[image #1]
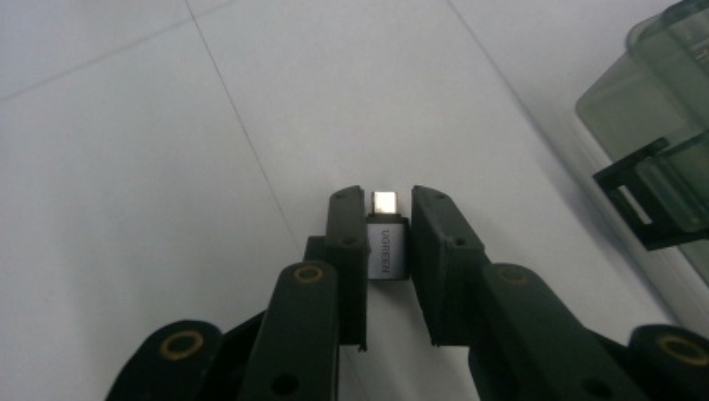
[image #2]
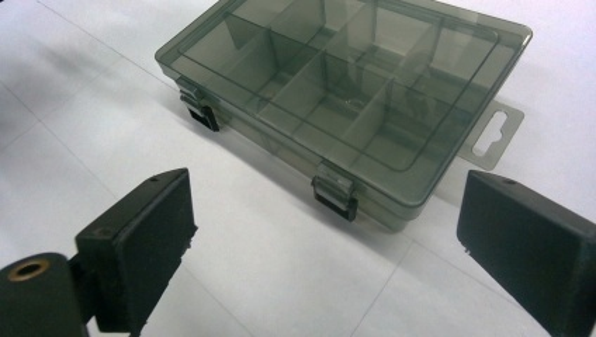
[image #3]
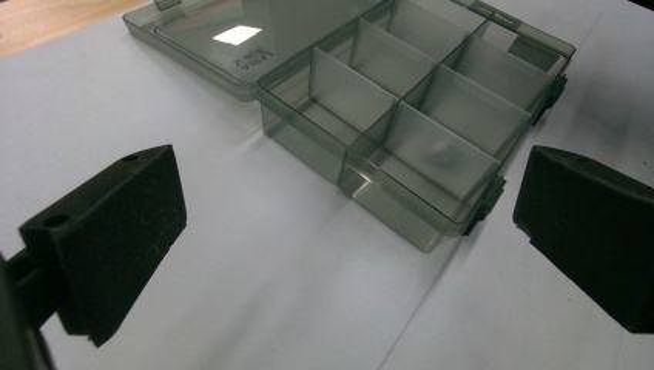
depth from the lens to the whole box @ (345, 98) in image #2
About 0.218 m from the camera.
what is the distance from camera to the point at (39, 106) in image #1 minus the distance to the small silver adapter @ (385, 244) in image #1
The point at (39, 106) in image #1 sits 0.044 m further back.
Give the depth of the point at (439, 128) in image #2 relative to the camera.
It's 0.150 m away.
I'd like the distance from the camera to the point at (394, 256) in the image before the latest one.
About 0.168 m from the camera.
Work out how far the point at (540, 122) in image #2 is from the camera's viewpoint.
0.194 m.
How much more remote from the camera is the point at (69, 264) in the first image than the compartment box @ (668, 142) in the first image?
It's 0.031 m deeper.
